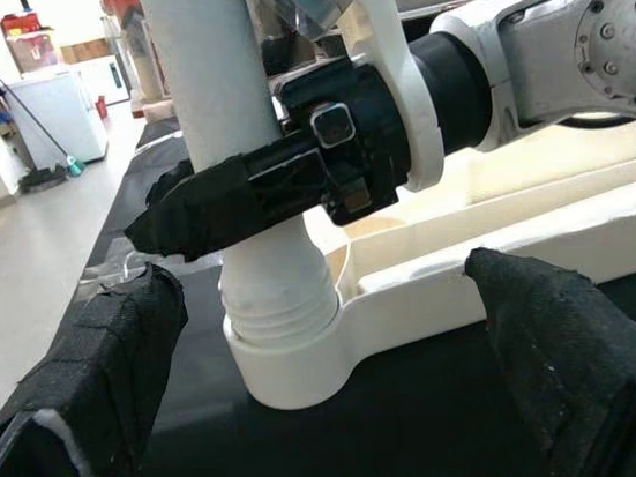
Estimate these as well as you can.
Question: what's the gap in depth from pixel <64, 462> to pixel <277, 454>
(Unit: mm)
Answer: About 172 millimetres.

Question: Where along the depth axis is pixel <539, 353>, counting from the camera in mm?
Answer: About 79 millimetres.

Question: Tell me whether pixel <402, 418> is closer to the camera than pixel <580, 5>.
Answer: No.

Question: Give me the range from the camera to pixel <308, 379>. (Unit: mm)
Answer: About 234 millimetres.

